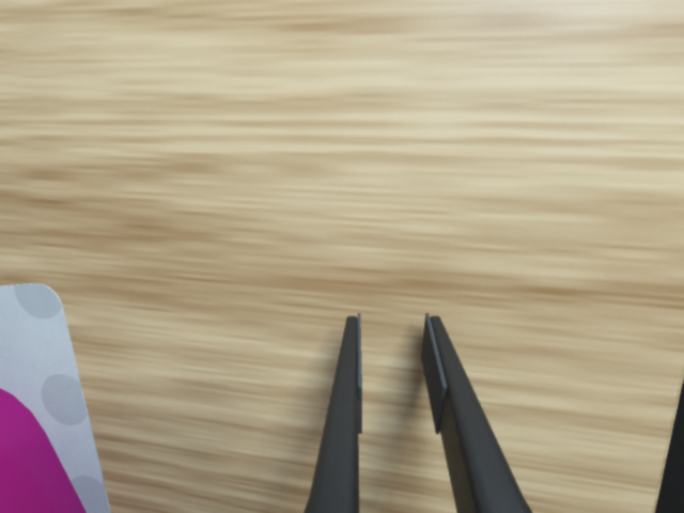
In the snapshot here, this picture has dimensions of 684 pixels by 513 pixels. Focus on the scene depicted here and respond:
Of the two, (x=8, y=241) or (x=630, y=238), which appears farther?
(x=8, y=241)

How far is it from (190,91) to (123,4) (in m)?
0.031

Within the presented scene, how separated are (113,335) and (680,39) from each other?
17.7 centimetres

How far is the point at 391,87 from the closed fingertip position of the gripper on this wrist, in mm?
67

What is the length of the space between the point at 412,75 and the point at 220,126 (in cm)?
5.5

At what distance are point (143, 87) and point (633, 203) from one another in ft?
0.448

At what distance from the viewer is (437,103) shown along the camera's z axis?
0.107m

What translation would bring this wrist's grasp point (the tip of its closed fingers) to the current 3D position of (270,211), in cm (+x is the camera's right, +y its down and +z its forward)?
(-3.4, -3.5, 0.6)

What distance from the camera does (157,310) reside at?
13.4 cm

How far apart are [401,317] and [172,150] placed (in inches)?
3.29

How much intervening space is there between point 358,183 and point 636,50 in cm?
7.2

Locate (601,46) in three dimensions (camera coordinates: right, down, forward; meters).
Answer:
(0.061, -0.050, 0.098)

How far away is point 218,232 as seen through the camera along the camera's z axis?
12.5cm

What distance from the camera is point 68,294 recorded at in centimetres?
13.9

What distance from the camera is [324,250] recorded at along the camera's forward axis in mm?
120

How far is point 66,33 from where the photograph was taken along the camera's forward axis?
122 millimetres

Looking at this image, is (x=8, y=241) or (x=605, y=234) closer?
(x=605, y=234)

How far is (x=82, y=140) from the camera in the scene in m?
0.128

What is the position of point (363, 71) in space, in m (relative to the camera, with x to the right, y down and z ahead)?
(0.006, -0.049, 0.109)

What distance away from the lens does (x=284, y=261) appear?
122mm

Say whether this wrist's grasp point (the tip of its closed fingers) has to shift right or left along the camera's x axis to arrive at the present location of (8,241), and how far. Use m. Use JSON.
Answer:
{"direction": "left", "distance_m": 0.127}

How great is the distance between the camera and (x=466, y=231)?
11.1 centimetres

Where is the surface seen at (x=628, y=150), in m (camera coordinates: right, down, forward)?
(0.070, -0.026, 0.101)
